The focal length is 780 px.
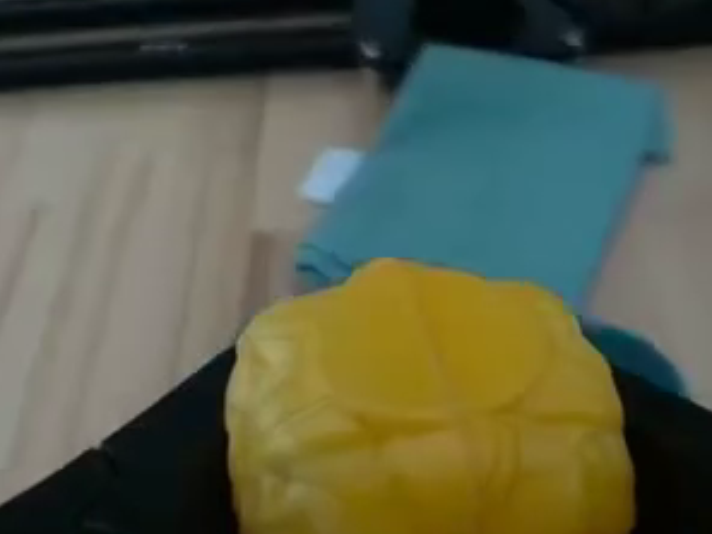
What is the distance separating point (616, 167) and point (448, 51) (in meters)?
0.105

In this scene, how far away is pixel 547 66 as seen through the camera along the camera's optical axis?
403mm

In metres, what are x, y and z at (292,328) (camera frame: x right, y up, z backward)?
(-0.008, -0.007, -0.092)

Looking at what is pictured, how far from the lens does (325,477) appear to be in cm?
7.8

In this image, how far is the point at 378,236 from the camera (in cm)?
35.3

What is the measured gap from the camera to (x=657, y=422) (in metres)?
0.082

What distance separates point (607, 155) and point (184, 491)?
1.130 ft

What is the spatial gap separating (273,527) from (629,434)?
0.039m

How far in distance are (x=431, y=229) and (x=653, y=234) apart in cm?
10.4

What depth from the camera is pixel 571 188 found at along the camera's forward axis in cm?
36.6

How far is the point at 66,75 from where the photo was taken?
45.7 cm

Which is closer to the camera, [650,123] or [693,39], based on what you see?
[650,123]

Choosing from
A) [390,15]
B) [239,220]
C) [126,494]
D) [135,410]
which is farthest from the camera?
[390,15]

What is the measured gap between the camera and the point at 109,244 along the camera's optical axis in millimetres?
385

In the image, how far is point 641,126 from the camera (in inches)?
15.23

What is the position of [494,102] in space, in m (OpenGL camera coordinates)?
(0.069, 0.083, -0.393)

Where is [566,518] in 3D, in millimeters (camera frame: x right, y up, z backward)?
(21, -25, -79)

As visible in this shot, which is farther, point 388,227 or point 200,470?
point 388,227

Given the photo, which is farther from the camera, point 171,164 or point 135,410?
point 171,164

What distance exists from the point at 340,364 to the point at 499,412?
0.058ft

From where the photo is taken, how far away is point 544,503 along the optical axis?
0.078 m

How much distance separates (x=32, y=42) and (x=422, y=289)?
45.3cm

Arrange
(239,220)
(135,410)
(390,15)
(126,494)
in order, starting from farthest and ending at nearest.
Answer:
(390,15), (239,220), (135,410), (126,494)
